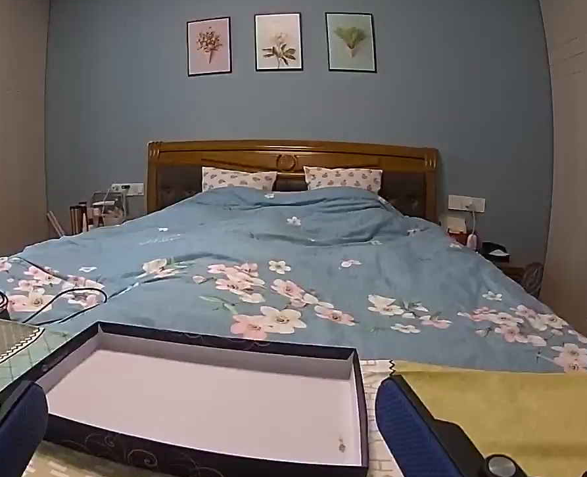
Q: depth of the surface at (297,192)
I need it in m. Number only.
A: 2.172
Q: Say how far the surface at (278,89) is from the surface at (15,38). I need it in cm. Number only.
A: 192.7
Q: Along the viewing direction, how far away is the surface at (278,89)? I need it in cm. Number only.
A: 239.4
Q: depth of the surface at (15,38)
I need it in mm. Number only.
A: 2129
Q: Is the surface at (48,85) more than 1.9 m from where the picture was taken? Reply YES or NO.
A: YES.
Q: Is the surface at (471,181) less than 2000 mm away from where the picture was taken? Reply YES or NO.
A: NO.
